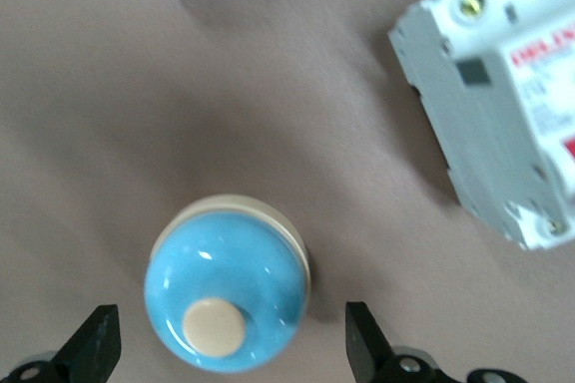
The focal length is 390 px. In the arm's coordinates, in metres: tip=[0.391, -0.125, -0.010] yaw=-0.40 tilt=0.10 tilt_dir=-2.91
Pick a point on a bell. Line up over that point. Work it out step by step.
Bell: at (227, 295)
Where the gripper would land: (232, 310)
Offset right in the picture ~ 0.004 m
Offset up in the picture ~ 0.027 m
Picture right, in the arm's axes = (cos(yaw), sin(yaw)) = (cos(-0.40), sin(-0.40)) = (0.921, -0.389)
Picture up, in the arm's axes = (-sin(yaw), cos(yaw)) = (0.389, 0.921)
Move = offset right * picture right + offset up * picture up = 0.004 * (0.921, -0.389) + 0.027 * (0.389, 0.921) = (0.014, 0.023) m
Target = tip + move = (0.391, -0.125) + (0.014, 0.023) = (0.405, -0.102) m
Distance to move = sqrt(0.014**2 + 0.023**2) = 0.027 m
Lined up before the move (within 0.02 m)? 0.027 >= 0.02, so no
